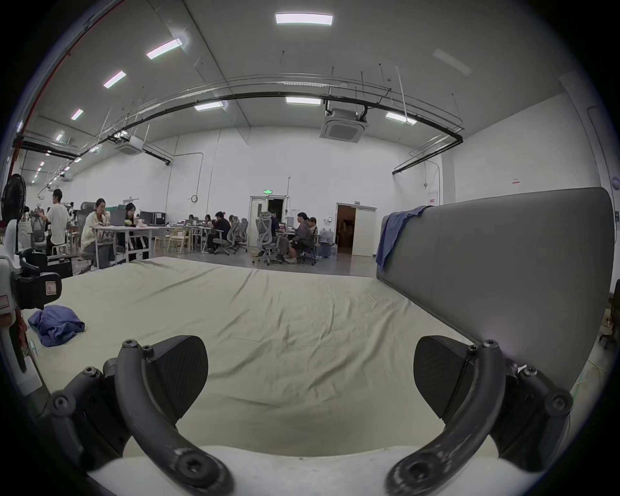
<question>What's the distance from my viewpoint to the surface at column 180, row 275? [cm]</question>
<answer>92.4 centimetres</answer>
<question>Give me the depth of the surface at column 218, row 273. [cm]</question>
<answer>111.3 centimetres</answer>
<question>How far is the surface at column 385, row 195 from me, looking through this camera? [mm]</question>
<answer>7216 millimetres</answer>
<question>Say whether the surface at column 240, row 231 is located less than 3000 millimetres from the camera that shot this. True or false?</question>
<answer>False</answer>
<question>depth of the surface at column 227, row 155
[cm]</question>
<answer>679.4 centimetres</answer>
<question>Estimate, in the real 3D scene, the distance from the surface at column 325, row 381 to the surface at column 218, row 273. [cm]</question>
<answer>101.5 centimetres</answer>
